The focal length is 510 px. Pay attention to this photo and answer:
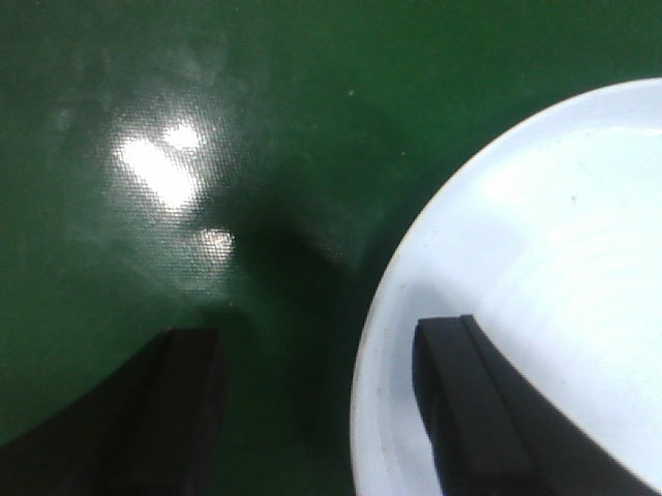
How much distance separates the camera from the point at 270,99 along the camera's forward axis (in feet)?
0.49

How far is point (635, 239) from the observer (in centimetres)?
16.0

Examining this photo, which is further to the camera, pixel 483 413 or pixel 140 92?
pixel 140 92

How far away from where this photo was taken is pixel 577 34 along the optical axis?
159mm

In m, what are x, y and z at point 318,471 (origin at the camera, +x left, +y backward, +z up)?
(0.001, -0.157, -0.075)

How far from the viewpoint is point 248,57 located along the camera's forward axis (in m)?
0.15

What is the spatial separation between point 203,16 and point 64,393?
11.6 cm

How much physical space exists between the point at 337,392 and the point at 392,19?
0.11 m

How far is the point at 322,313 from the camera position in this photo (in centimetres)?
15.5

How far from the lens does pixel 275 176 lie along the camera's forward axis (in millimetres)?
151

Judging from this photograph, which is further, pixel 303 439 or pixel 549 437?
pixel 303 439

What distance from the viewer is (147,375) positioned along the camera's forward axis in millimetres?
88

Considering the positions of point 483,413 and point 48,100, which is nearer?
point 483,413

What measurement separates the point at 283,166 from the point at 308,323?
0.05 metres

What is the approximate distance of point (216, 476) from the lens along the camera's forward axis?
15.3 cm

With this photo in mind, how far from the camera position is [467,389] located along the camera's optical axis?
3.31 inches

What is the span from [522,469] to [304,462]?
0.10m

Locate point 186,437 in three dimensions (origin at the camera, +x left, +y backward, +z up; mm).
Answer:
(19, -73, -30)

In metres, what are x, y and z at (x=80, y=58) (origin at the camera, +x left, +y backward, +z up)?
(0.068, -0.145, 0.047)

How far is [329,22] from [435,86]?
37 millimetres

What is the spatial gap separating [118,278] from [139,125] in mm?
45
